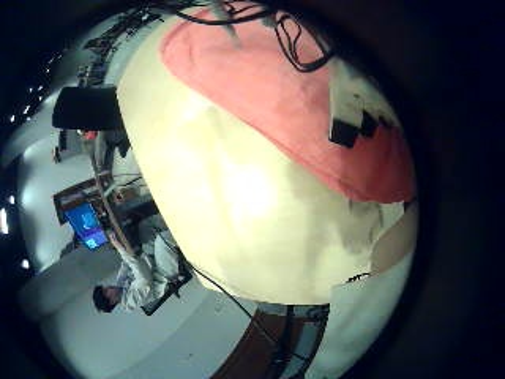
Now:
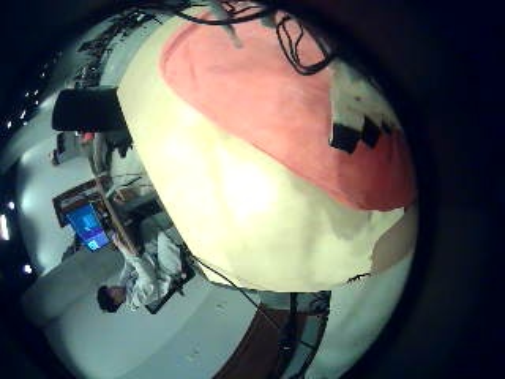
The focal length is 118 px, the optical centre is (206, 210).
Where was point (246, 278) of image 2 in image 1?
[241, 286]
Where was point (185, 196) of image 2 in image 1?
[177, 199]
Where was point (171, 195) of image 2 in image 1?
[164, 196]
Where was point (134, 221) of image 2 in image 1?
[133, 222]
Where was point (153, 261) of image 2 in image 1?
[150, 262]
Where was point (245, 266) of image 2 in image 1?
[239, 274]
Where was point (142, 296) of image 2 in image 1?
[138, 297]
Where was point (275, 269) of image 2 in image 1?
[271, 279]
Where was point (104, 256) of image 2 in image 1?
[102, 255]
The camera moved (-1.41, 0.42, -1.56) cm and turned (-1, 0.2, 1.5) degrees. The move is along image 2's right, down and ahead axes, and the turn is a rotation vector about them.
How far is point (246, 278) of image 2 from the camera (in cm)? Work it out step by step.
Same point in image 1: (241, 286)
Lens distortion: too large to triangulate
Estimated depth ~ 25.4 cm
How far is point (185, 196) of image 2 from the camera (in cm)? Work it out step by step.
Same point in image 1: (177, 199)
Lens distortion: small
Corrected for the turn = (177, 199) rotated by (1, -0.2, -1.5) degrees = (176, 198)
Disparity in x = 176 - 185 = -9 px, too small to triangulate
Estimated depth ~ 25.2 cm
